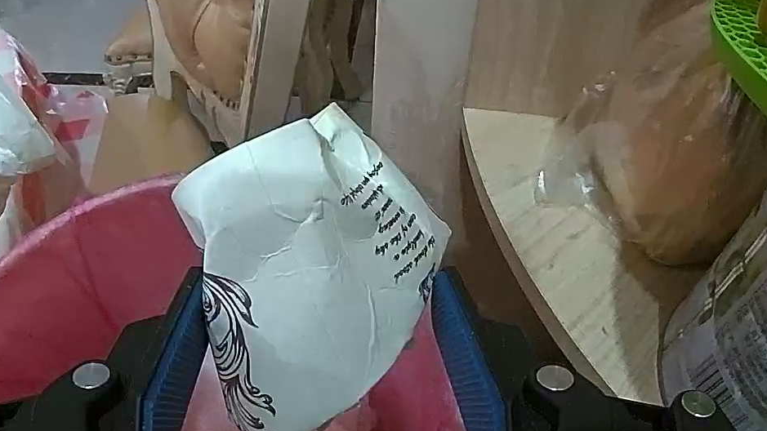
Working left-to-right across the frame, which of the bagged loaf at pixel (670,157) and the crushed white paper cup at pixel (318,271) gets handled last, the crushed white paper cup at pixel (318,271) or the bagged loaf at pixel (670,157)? The bagged loaf
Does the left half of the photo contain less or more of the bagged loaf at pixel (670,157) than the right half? Less
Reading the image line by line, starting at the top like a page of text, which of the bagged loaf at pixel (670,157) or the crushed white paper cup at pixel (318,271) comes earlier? The bagged loaf
